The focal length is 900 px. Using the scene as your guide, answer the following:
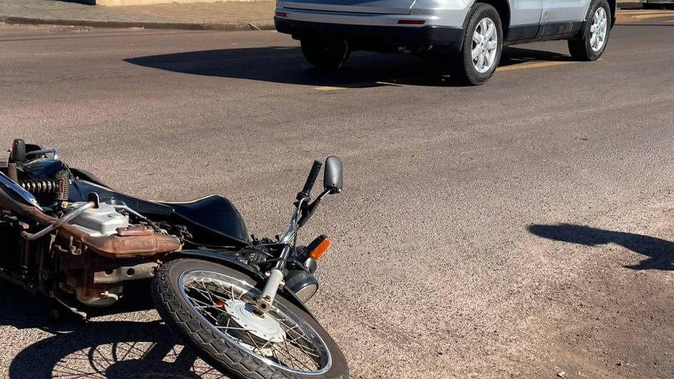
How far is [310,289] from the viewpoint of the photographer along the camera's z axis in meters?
3.67

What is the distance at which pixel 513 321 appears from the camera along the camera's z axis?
13.2ft

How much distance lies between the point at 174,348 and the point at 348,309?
88 centimetres

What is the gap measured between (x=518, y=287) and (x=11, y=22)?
1460 cm

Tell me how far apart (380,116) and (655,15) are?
17.8 m

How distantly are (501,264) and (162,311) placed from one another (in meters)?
2.26

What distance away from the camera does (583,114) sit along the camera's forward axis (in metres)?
8.64

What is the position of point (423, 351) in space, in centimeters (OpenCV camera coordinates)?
(34, 65, 368)

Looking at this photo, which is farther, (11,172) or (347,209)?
(347,209)

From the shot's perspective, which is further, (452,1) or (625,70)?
(625,70)

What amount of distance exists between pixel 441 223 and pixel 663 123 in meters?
3.92

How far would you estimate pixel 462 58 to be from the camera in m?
9.58

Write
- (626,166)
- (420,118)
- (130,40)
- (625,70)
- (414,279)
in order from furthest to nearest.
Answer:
(130,40) > (625,70) > (420,118) > (626,166) > (414,279)

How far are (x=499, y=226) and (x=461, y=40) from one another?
4.49m

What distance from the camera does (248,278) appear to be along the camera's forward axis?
330cm

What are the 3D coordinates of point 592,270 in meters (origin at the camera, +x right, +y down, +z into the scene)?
(1.30, 0.41, 4.74)

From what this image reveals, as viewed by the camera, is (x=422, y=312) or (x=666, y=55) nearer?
(x=422, y=312)

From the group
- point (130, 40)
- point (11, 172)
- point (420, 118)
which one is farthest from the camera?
point (130, 40)

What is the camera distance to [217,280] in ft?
10.5

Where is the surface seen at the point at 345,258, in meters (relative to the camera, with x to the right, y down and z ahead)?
(0.04, 0.35, 4.63)

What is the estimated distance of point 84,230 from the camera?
3240 millimetres

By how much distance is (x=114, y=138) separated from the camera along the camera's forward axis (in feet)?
22.2

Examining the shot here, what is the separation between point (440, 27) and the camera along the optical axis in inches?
358
